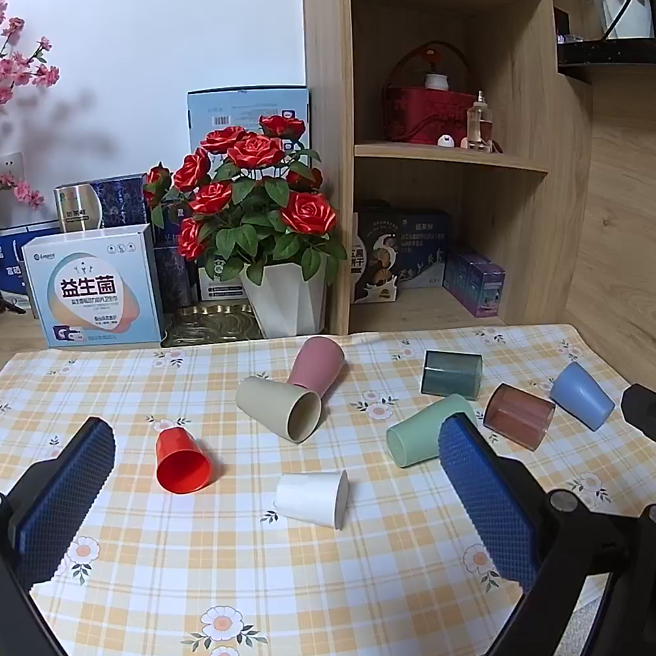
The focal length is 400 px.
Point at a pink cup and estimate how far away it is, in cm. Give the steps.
Position in the image: (314, 363)
Opposite edges: (297, 354), (337, 375)
Apparent span = √((337 - 297)² + (375 - 354)²) = 45 px
Real span ≈ 6.7 cm
Depth = focal length · real span / apparent span = 400 · 6.7 / 45 = 59.6 cm
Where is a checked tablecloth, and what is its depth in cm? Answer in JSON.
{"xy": [212, 574], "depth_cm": 32.9}
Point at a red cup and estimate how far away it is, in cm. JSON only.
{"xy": [183, 461], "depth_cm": 45.0}
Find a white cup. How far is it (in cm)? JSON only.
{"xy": [311, 497], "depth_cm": 36.5}
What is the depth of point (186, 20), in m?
0.77
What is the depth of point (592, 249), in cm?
63.7
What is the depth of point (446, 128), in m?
0.75
